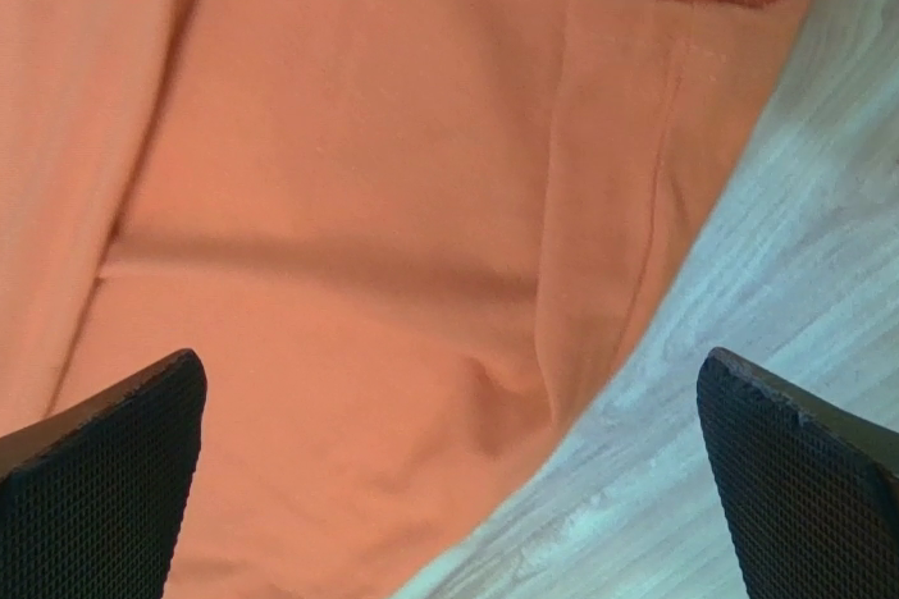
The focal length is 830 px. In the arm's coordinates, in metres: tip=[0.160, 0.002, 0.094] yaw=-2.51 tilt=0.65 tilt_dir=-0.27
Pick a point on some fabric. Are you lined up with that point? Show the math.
Fabric: at (336, 56)
Spot straight below the gripper: (590, 220)
Offset right in the picture ≈ -0.081 m
Offset up in the picture ≈ 0.037 m
Picture right, in the arm's axes = (cos(yaw), sin(yaw)) = (cos(-2.51), sin(-2.51)) = (-0.807, -0.590)
Picture up, in the arm's axes = (-sin(yaw), cos(yaw)) = (0.590, -0.807)
Move = offset right · picture right + offset up · picture up = -0.081 · (-0.807, -0.590) + 0.037 · (0.590, -0.807) = (0.087, 0.018) m
Goal = tip + move = (0.160, 0.002) + (0.087, 0.018) = (0.247, 0.020) m
Distance to move = √(0.087² + 0.018²) = 0.089 m
Lined up (within 0.02 m)? 0.089 ≥ 0.02, so no
